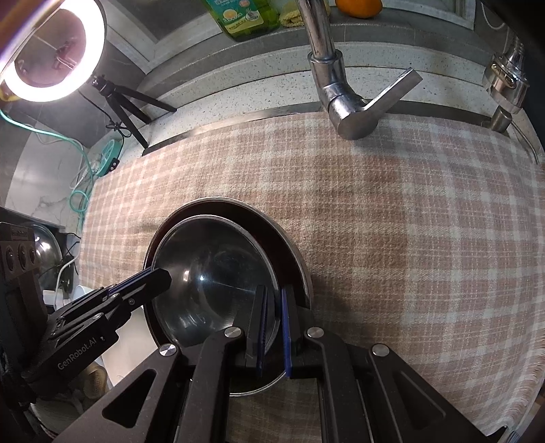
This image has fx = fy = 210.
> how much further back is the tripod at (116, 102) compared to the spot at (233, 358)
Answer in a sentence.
The distance from the camera to the tripod at (116, 102) exceeds that to the spot at (233, 358) by 19.4cm.
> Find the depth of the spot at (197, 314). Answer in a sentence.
The estimated depth of the spot at (197, 314) from the camera is 16.1cm.
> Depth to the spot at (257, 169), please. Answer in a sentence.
Seen from the camera, the spot at (257, 169) lies at a depth of 22.3cm.
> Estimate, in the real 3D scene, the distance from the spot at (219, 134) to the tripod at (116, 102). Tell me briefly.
Straight-line distance, the spot at (219, 134) to the tripod at (116, 102): 26.9cm.
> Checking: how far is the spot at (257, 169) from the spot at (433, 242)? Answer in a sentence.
The spot at (257, 169) and the spot at (433, 242) are 19.4cm apart.
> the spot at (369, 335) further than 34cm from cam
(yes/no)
no
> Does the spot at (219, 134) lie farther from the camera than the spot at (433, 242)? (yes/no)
yes
